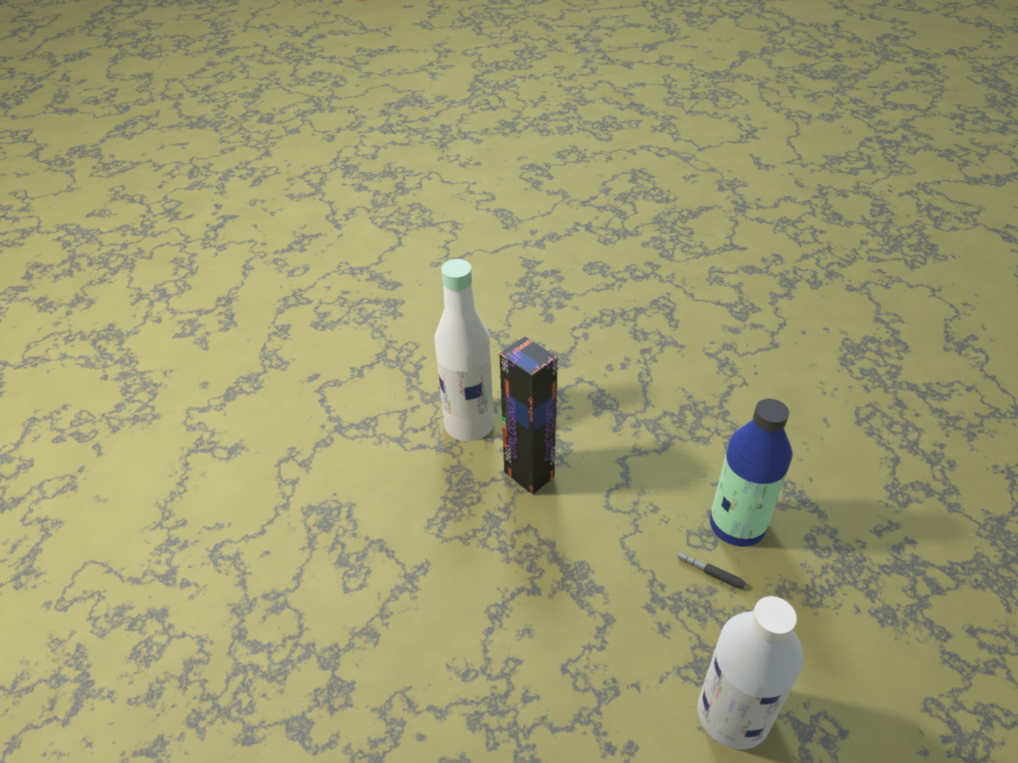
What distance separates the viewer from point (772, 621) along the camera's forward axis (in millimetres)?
589

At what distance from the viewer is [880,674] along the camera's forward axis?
2.415ft

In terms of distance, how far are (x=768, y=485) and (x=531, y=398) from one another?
0.790 ft

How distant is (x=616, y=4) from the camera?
1.93 m

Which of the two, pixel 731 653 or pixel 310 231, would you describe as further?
pixel 310 231

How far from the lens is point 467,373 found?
2.857ft

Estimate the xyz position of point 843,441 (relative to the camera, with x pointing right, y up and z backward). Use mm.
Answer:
(392, -70, -936)

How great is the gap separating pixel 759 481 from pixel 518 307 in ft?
1.55

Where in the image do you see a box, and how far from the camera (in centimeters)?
(528, 413), 80.1 centimeters

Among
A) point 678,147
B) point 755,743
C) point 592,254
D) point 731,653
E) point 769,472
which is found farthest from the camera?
point 678,147

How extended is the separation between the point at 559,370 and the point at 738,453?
0.32 m

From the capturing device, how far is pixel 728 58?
1.70 meters

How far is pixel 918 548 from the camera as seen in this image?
83.0 cm

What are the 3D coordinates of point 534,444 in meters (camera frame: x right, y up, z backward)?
(0.027, -0.066, -0.833)

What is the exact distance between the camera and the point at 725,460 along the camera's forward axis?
31.03 inches

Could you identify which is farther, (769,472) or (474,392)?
(474,392)

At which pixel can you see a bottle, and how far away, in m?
(463, 358), 0.855 m

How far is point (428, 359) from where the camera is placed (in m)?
1.05

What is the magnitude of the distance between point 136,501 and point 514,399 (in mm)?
447
